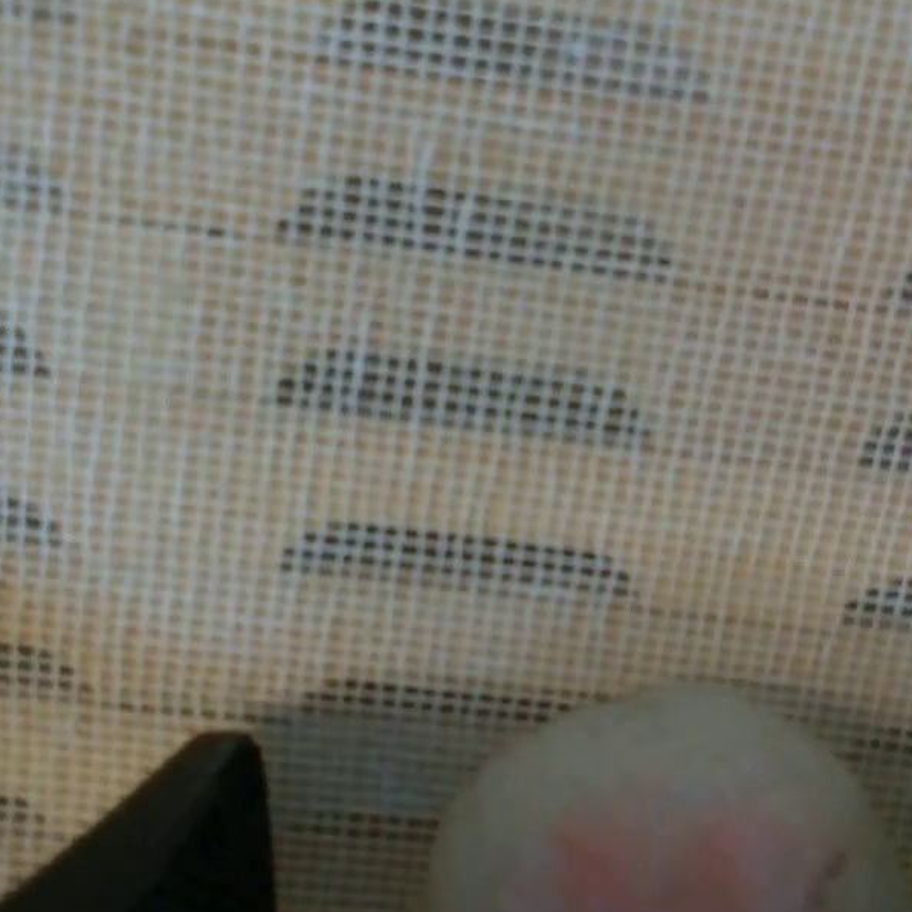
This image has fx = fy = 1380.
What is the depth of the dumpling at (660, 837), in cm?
11.8
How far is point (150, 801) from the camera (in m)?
0.100
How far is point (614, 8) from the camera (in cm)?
10.8
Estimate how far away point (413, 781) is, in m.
0.124
